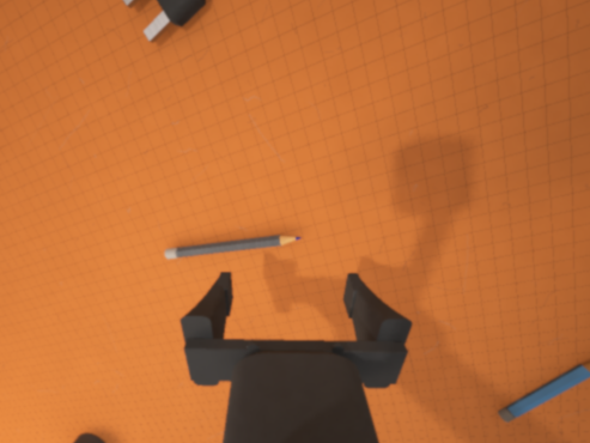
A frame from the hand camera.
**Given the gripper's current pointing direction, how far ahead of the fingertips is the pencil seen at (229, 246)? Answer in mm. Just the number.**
51

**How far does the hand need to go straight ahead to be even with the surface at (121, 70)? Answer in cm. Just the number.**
9.3

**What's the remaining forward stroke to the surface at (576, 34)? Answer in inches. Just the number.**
2.0

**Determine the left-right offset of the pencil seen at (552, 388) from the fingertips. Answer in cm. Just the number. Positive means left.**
-19.4

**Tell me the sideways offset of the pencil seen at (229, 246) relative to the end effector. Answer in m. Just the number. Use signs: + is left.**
+0.042

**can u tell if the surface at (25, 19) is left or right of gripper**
left

